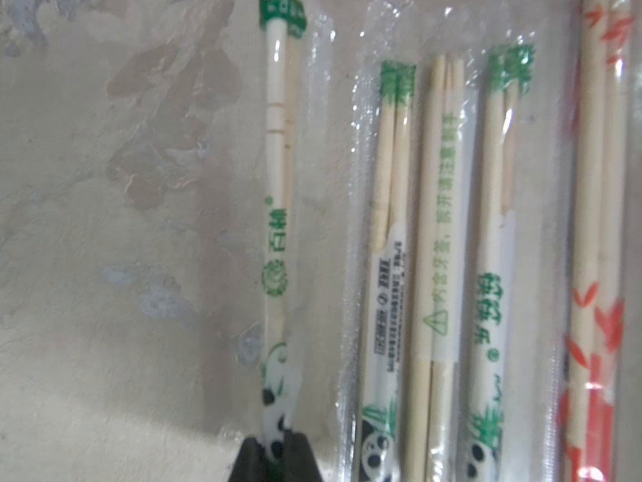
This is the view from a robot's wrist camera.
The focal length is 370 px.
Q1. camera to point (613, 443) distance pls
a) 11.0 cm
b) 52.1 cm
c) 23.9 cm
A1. a

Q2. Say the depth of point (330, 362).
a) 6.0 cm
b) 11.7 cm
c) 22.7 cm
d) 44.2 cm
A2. b

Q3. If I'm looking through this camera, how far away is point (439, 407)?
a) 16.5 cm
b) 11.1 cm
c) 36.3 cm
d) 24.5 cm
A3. b

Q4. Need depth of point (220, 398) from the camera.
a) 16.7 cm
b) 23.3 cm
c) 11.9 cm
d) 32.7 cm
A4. c

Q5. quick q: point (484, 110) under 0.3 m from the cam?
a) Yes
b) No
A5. a

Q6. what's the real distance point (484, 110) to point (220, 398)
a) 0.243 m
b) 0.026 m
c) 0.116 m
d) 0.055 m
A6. c

